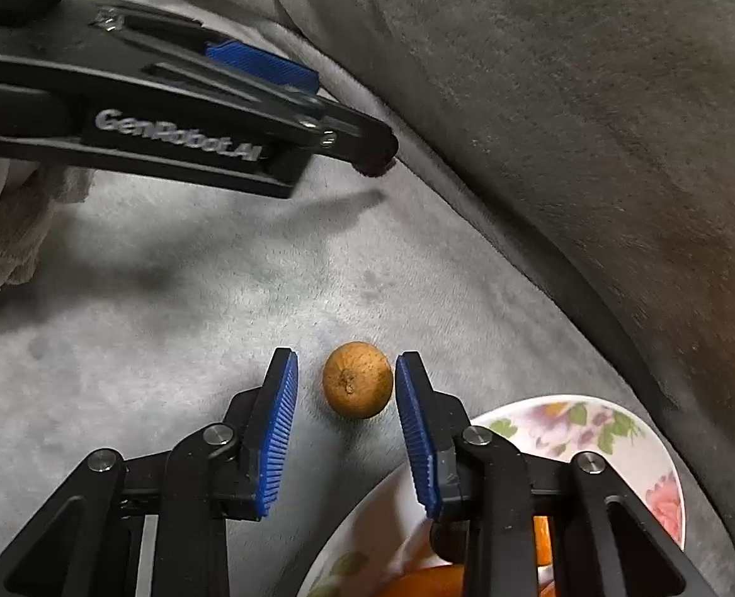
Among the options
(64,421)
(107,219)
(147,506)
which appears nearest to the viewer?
(147,506)

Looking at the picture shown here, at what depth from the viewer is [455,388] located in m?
0.154

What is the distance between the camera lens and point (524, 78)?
11.6 cm

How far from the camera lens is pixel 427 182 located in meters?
0.195

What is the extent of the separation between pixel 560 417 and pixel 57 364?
0.661 ft

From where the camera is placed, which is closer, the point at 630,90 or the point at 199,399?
the point at 630,90

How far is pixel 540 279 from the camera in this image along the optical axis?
18.2 centimetres

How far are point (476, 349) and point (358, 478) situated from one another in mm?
72

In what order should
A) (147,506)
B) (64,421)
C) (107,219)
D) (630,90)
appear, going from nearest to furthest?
(147,506)
(630,90)
(64,421)
(107,219)

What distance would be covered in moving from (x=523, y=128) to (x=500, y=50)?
0.032 meters

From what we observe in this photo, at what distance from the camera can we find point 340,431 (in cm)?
14.0

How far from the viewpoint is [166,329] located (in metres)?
0.140

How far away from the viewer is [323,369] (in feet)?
0.483

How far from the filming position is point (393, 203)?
18.2cm

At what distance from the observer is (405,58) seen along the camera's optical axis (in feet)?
0.497

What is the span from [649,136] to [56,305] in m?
0.238

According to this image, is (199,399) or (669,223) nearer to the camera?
(669,223)

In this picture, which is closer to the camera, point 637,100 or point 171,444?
point 637,100

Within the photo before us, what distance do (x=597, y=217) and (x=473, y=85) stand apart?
0.236ft

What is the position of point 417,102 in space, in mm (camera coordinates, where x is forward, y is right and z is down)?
(172, 26, -95)

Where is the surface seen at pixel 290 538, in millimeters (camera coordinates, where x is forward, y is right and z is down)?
(121, -26, 89)

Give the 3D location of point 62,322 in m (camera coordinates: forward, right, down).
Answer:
(0.129, -0.131, 0.014)

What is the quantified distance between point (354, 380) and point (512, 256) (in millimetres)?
107
